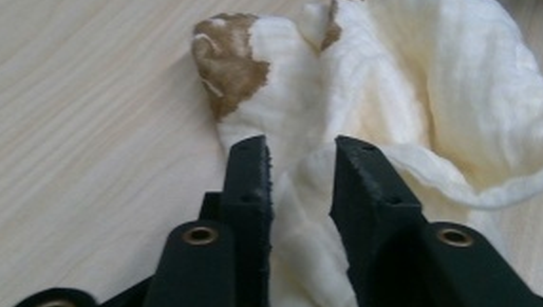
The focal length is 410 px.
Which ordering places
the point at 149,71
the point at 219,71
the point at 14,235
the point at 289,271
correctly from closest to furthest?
the point at 289,271, the point at 14,235, the point at 219,71, the point at 149,71

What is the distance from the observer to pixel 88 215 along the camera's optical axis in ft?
0.48

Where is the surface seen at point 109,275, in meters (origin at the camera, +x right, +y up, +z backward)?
(-0.053, -0.040, -0.135)

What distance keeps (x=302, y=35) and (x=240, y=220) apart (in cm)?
11.6

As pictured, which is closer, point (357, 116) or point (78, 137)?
point (357, 116)

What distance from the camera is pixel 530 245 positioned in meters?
0.16

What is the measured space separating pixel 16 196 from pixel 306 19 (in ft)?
0.43

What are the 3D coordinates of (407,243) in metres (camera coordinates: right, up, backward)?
(0.024, -0.016, -0.074)

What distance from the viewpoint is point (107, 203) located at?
150 millimetres

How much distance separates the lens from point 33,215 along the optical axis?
5.68 inches

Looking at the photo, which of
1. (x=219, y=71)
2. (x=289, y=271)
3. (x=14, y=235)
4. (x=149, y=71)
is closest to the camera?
(x=289, y=271)

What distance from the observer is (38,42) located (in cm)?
19.3

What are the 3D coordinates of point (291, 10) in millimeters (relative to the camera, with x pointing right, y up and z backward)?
(11, 79, -226)

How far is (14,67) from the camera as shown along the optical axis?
0.600ft

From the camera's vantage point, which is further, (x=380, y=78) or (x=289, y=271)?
(x=380, y=78)

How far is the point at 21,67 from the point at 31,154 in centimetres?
5.1

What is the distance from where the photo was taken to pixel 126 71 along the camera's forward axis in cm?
18.8

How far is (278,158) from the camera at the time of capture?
16.2cm

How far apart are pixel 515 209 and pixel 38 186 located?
184mm

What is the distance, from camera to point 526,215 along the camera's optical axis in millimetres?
164

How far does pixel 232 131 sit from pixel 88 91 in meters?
0.07

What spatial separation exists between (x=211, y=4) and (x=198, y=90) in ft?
0.21

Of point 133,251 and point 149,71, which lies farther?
point 149,71
